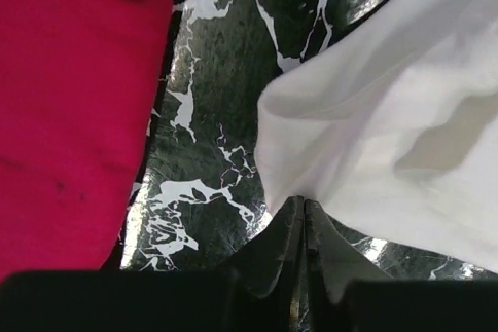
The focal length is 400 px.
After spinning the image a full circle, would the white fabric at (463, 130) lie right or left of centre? Right
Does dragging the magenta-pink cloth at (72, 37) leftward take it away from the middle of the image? Yes
